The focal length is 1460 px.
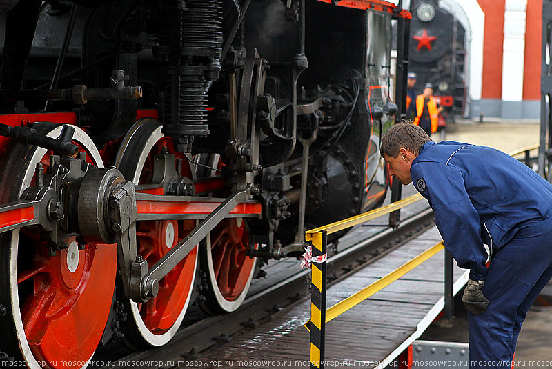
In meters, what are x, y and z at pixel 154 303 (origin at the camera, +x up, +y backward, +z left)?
(-0.69, -8.48, 0.71)

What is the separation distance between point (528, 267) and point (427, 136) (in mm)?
722

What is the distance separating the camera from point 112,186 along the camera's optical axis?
6125 millimetres

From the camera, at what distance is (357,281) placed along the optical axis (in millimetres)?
12352

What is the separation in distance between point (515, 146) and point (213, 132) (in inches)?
1282

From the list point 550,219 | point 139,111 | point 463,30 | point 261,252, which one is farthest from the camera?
point 463,30

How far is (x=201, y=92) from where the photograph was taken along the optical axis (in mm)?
7516

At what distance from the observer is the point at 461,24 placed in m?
51.3

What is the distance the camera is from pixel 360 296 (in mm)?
8336

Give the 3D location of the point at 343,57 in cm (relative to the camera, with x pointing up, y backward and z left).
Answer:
(93, -1073, -50)

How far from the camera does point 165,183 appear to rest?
818 centimetres

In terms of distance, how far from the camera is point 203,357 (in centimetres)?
843

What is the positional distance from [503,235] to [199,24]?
80.7 inches

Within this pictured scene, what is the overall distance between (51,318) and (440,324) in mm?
7399

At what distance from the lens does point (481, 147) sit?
6234mm

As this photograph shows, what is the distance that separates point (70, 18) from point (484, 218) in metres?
2.49

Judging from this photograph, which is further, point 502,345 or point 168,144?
point 168,144

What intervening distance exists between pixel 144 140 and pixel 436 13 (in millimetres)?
42825

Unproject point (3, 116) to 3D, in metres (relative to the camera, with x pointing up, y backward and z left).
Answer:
(0.28, -6.07, 1.14)

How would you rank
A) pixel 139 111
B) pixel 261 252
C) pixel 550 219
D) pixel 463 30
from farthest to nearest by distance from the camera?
pixel 463 30, pixel 261 252, pixel 139 111, pixel 550 219

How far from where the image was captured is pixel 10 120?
6.18 meters

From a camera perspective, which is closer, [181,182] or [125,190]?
[125,190]

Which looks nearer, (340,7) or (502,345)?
(502,345)
